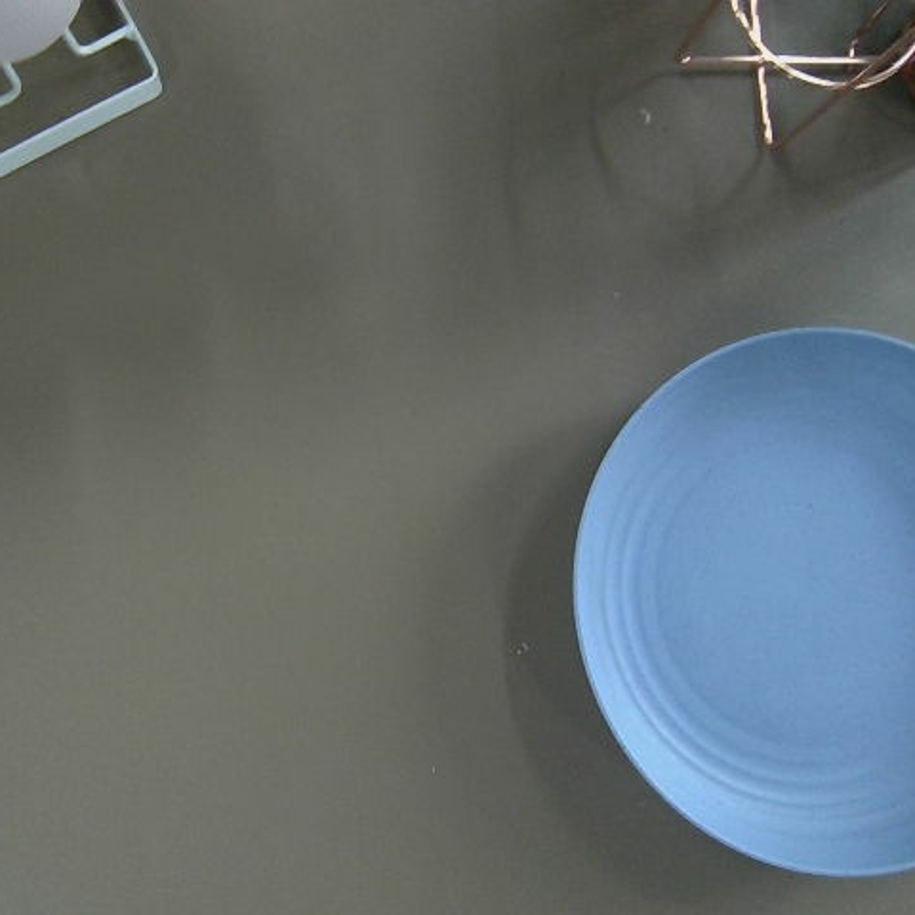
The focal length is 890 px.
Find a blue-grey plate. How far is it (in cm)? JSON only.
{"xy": [765, 538], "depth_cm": 39.6}
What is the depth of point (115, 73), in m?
0.405
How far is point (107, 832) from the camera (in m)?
0.370
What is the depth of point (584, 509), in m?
0.374
